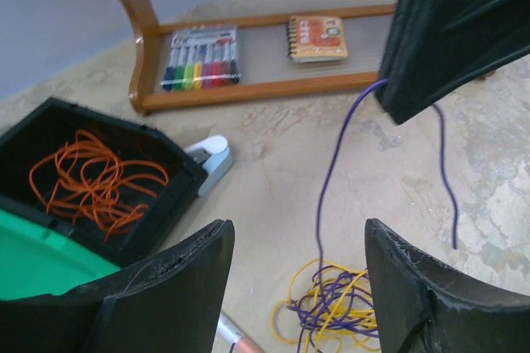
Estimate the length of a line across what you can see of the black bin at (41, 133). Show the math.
Actual span ≈ 18.7 cm
Edge pixels: (4, 133), (179, 218)
Apparent span = √((179 − 4)² + (218 − 133)²) = 195 px
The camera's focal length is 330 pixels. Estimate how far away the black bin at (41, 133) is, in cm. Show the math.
Depth = focal length × actual span / apparent span = 330 × 18.7 / 195 = 31.6 cm
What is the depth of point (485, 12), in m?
0.108
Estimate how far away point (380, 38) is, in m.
0.514
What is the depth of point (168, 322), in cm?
8.2
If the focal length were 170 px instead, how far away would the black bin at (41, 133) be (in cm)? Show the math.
Depth = focal length × actual span / apparent span = 170 × 18.7 / 195 = 16.3 cm
